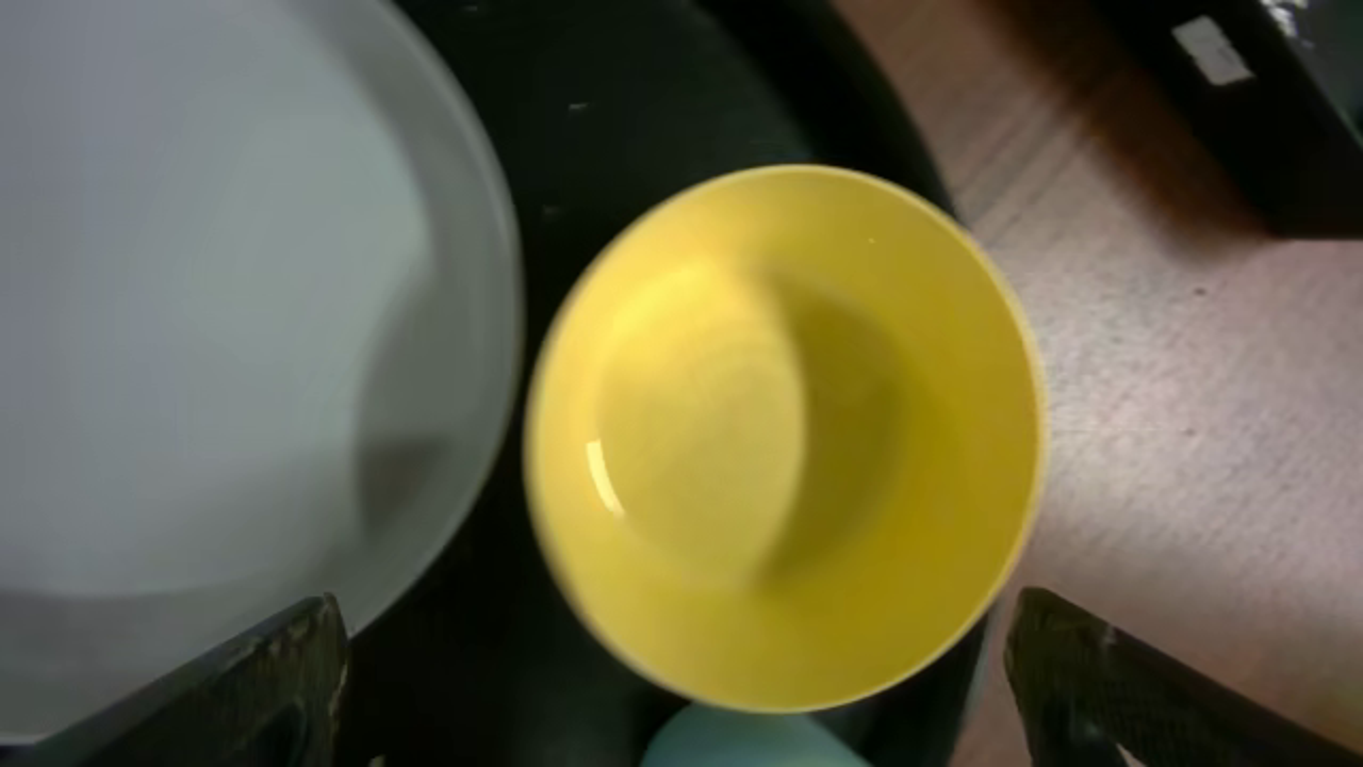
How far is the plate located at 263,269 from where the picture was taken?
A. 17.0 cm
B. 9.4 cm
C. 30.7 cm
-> A.
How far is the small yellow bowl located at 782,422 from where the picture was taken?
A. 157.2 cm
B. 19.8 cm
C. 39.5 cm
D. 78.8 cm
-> B.
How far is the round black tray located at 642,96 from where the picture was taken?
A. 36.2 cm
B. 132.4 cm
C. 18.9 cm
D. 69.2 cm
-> C.
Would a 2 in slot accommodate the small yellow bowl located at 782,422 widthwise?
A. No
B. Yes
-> A.
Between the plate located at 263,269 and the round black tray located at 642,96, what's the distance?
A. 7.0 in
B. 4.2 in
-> B.
